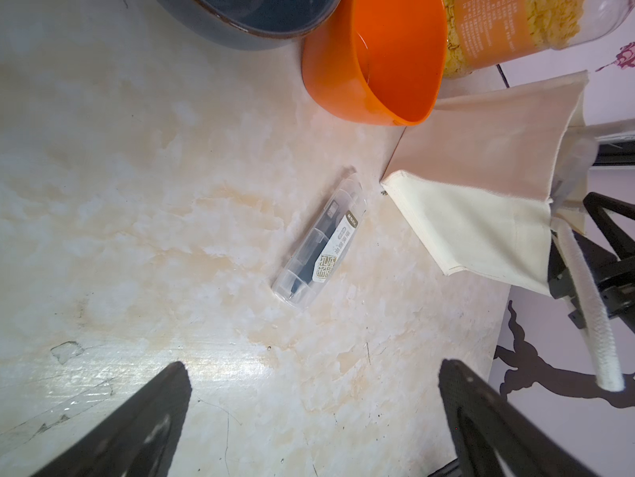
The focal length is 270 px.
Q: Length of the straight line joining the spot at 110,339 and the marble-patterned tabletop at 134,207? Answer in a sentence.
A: I get 3.2 inches.
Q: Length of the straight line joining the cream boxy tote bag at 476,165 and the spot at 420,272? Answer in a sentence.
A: I get 7.4 inches.
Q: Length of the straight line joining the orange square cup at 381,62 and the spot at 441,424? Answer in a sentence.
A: I get 23.6 inches.
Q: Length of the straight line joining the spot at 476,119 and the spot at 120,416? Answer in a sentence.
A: I get 12.8 inches.
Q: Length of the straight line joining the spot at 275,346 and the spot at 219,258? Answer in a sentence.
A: I get 3.9 inches.
